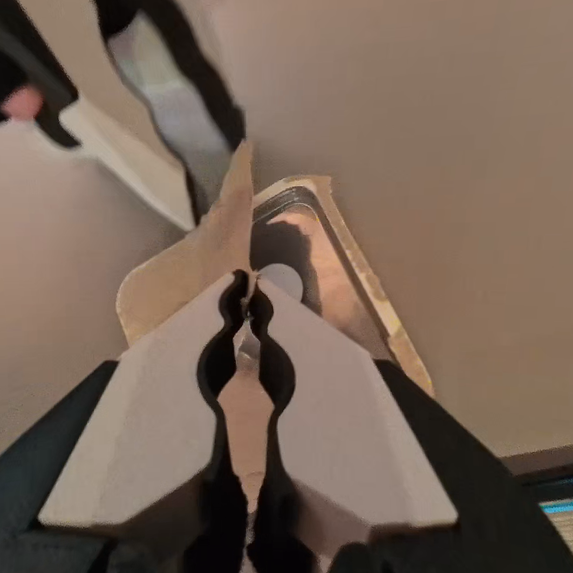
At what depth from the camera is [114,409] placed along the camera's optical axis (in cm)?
7.9

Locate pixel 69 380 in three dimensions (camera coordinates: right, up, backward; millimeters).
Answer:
(-116, -51, -218)

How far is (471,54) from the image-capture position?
218 millimetres

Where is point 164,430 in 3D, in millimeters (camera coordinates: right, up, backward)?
(-22, -27, -75)

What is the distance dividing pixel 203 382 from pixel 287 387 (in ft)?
0.059

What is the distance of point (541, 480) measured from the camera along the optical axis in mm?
155

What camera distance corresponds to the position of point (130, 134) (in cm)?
15.1

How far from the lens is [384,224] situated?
0.674ft

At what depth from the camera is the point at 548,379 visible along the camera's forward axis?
175mm

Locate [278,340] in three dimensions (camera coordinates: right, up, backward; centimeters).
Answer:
(-0.3, -1.3, -10.1)

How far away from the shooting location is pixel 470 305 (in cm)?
18.8

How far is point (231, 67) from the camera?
24.8 centimetres

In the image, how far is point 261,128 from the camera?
23.3 cm
